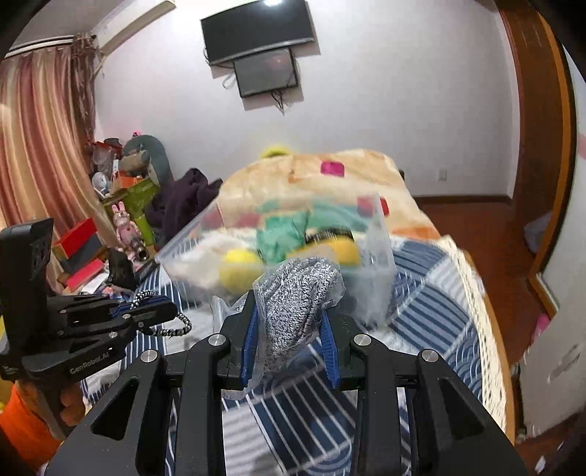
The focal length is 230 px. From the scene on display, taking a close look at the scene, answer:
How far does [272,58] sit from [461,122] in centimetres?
142.5

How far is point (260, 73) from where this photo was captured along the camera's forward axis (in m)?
1.140

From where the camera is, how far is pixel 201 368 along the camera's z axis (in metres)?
0.062

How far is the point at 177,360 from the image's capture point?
70mm

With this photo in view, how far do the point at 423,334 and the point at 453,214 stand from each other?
1707 mm

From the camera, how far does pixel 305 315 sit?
4.12 inches

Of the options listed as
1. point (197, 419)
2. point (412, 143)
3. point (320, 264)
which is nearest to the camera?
point (197, 419)

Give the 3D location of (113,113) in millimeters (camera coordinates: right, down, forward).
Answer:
(-1590, -1199, 1361)

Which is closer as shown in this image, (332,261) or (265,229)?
(332,261)

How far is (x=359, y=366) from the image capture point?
0.068 meters

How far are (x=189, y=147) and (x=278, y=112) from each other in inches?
29.28

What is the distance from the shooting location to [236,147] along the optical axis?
152.5 centimetres

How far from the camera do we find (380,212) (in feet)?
0.778

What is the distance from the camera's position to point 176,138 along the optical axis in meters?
1.503

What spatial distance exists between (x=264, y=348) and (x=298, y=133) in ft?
5.098

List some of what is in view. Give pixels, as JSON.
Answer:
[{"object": "clear bag", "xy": [297, 300]}]

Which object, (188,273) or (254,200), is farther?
(254,200)

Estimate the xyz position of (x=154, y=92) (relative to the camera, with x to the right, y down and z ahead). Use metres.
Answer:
(-1.055, -1.204, 1.279)
